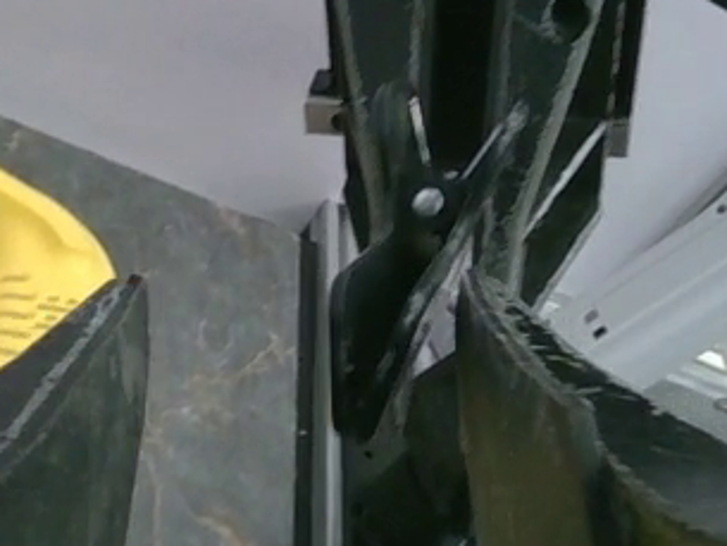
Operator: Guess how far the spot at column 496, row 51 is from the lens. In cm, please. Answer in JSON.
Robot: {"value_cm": 19.6}
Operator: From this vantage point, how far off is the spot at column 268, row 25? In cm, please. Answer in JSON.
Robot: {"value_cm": 76.1}
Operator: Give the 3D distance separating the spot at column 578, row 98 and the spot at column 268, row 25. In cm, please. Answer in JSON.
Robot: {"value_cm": 57.0}
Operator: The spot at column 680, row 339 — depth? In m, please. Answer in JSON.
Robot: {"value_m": 0.549}
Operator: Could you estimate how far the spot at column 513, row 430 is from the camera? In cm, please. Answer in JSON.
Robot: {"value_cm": 10.8}
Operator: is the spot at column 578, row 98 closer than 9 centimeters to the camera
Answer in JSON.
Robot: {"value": false}
